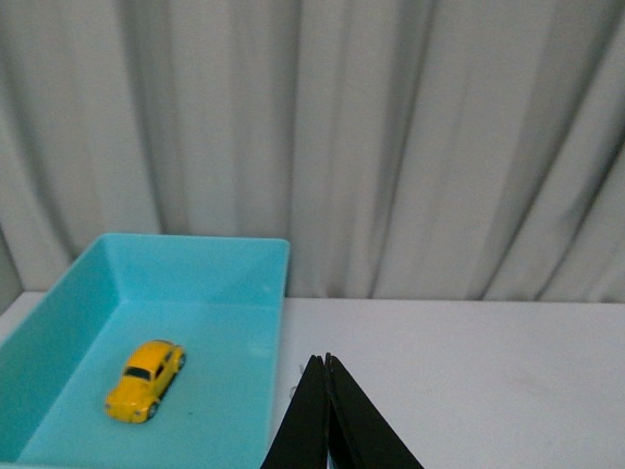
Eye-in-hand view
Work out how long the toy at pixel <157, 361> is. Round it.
About 9 cm
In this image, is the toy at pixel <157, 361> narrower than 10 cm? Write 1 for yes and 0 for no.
1
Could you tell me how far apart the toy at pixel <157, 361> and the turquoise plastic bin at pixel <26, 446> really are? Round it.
About 14 cm
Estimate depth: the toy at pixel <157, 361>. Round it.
About 44 cm
